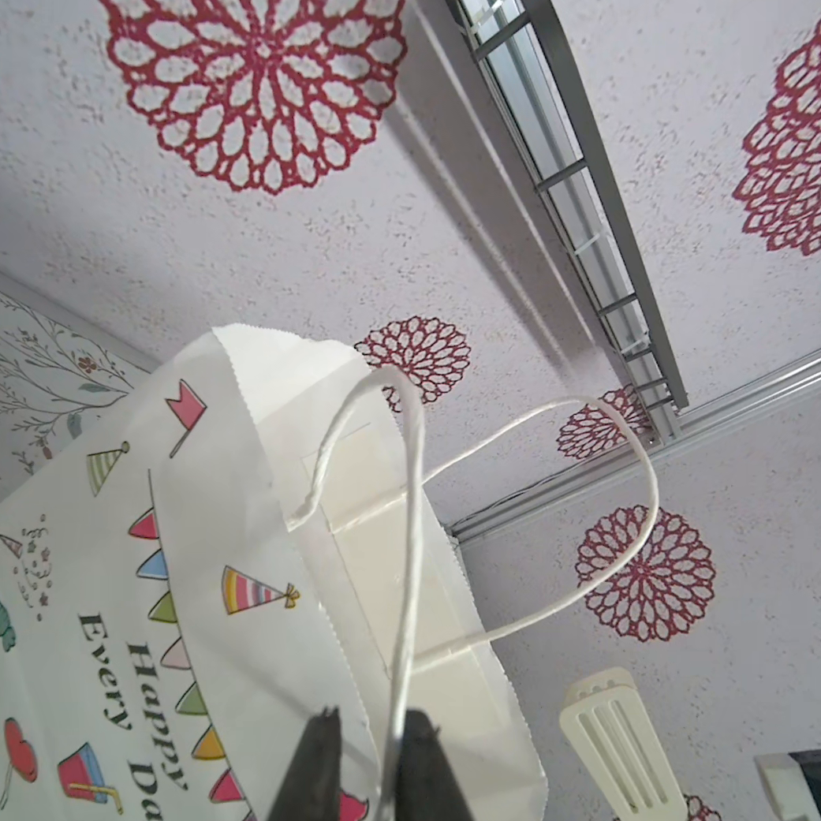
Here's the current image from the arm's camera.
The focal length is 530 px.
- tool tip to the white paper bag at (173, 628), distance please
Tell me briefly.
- My estimate: 0.110 m.
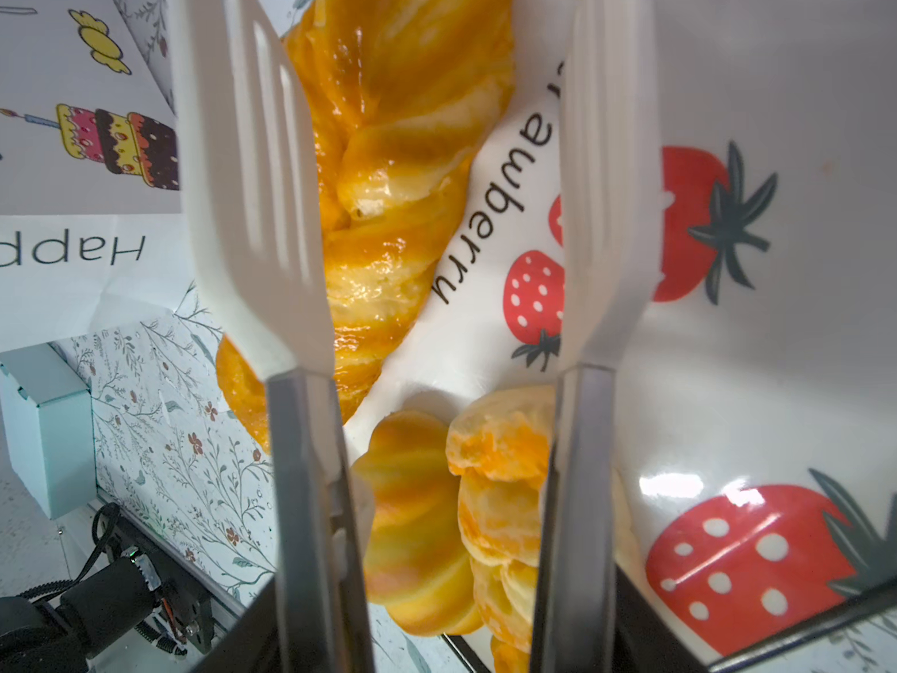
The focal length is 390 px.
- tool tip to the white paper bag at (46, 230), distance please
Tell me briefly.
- My estimate: 0.213 m.
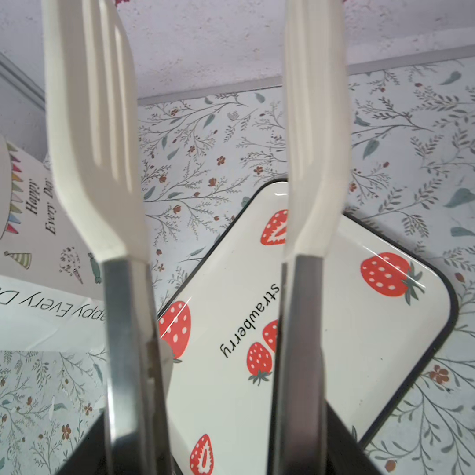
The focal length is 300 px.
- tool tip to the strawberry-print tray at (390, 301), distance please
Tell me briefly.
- My estimate: 0.304 m.
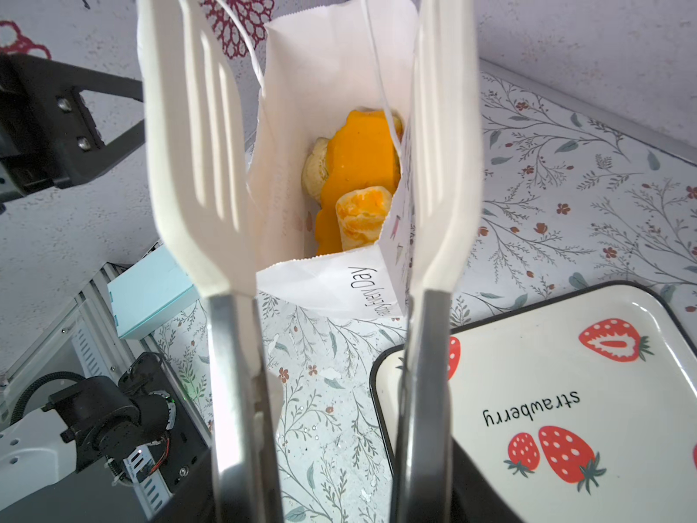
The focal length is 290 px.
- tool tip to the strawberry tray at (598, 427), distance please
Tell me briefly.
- My estimate: 0.394 m.
